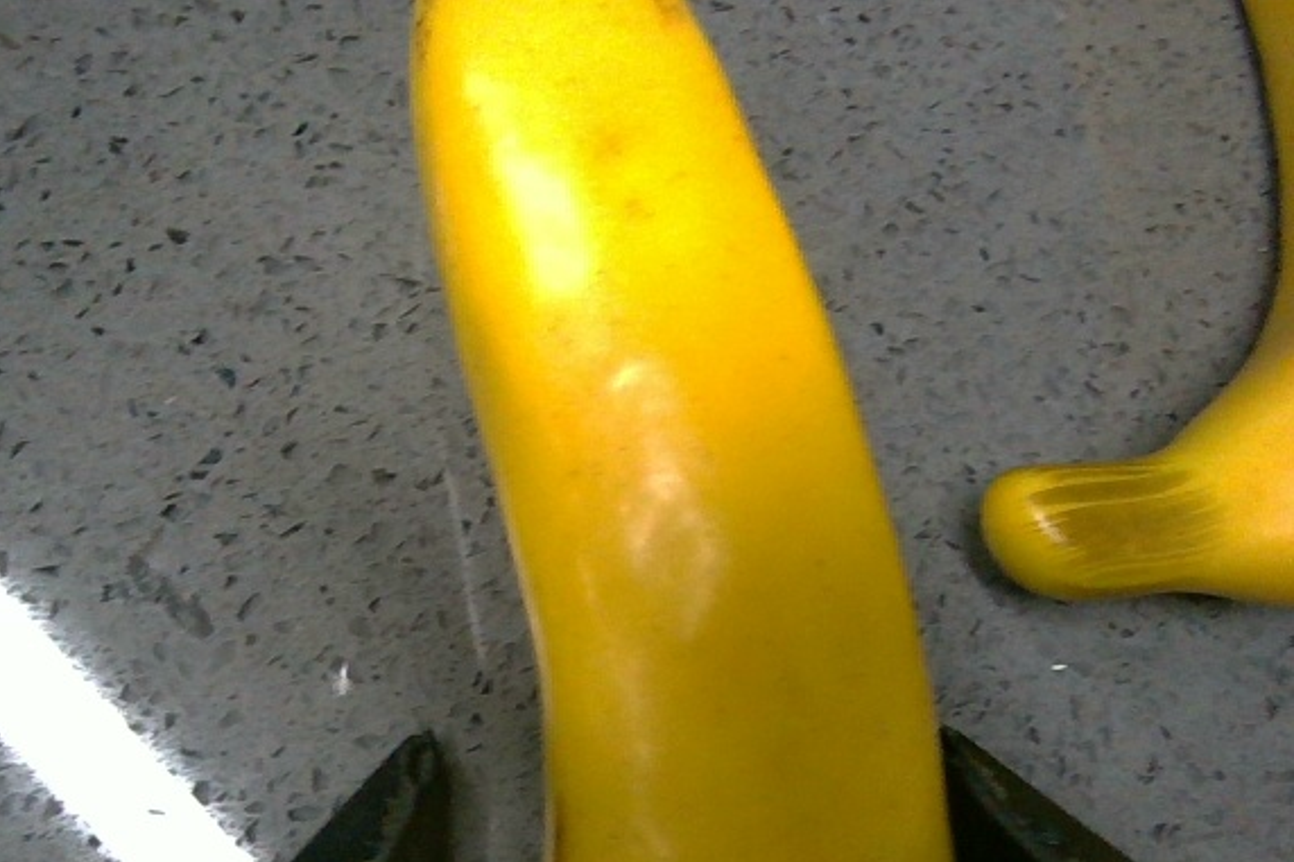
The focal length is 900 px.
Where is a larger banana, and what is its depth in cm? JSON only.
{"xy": [661, 451], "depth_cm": 7.4}
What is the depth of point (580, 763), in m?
0.075
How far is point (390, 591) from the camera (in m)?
0.112
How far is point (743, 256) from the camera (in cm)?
7.8
